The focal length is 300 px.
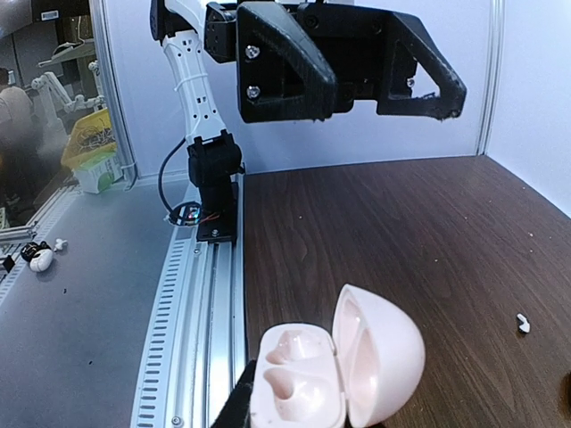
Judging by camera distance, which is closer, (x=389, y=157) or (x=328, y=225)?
(x=328, y=225)

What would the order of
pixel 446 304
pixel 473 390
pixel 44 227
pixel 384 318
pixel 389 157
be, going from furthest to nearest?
pixel 389 157, pixel 44 227, pixel 446 304, pixel 473 390, pixel 384 318

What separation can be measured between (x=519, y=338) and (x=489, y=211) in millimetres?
308

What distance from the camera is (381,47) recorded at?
0.16m

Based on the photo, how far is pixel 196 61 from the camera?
0.43 meters

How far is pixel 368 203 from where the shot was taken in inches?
22.39

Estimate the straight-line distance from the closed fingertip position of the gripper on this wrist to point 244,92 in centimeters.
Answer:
13.2

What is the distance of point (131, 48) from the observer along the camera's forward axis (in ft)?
1.82

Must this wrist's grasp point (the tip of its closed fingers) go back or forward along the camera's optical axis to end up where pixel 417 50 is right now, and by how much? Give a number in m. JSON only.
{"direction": "forward", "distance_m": 0.033}

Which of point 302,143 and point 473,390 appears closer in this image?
point 473,390

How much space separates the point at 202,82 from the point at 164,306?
346mm

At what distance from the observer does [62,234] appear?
527 mm

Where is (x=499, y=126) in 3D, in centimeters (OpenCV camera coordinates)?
(61.4, -25.2, 71.7)

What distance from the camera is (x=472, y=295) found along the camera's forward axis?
14.04 inches

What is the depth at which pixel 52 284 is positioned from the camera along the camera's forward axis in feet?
1.31

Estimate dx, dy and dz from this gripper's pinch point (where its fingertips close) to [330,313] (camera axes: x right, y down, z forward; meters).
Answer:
(0.049, 0.071, 0.269)

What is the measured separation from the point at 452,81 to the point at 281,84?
0.08 meters

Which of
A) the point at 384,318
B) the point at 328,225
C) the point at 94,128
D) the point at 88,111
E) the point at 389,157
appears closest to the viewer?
the point at 384,318

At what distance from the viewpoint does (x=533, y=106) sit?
0.57 meters

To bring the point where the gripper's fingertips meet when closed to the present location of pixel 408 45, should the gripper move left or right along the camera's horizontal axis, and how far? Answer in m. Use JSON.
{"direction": "right", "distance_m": 0.059}

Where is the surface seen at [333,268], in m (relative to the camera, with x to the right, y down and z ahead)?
(0.063, 0.081, 0.428)

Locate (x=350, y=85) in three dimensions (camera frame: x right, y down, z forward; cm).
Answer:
(3.6, -7.6, 16.8)

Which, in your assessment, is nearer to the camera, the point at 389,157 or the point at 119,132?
the point at 119,132

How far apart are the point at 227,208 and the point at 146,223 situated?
16.9 cm

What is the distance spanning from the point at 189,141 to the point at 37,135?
1.03m

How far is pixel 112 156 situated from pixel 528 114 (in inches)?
43.28

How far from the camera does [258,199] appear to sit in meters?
0.61
